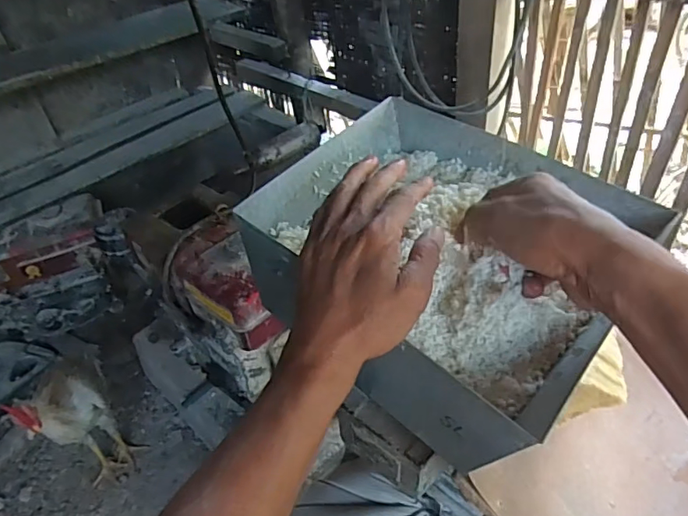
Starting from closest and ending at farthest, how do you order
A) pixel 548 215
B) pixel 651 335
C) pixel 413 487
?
pixel 651 335 < pixel 548 215 < pixel 413 487

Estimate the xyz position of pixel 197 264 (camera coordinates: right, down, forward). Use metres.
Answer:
(-0.296, 0.013, 1.044)

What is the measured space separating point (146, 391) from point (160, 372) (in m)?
0.085

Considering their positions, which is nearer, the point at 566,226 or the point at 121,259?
the point at 566,226

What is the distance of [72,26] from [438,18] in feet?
3.746

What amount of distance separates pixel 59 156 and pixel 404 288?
1.655 m

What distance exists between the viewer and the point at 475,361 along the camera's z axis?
369 mm

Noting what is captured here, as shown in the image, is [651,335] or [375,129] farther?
[375,129]

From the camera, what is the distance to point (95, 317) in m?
1.744

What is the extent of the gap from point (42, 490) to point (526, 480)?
146.0 cm

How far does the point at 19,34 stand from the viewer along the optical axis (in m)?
1.473

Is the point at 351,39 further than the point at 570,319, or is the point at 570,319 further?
the point at 351,39

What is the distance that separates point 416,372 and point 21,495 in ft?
5.055

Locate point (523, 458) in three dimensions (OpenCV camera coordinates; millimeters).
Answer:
(160, 178, 453)

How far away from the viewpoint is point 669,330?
25.1cm

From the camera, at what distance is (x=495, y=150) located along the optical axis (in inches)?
18.37

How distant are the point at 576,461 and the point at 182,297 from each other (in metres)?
0.856

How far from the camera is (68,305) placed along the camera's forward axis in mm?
1650

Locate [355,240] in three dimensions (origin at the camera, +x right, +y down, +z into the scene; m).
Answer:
(0.008, -0.011, 0.329)

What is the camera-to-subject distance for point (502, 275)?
0.351 metres

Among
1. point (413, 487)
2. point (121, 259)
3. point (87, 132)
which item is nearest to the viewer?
point (413, 487)

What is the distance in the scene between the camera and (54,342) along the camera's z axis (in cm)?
172.7

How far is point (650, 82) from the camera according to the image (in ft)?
3.111
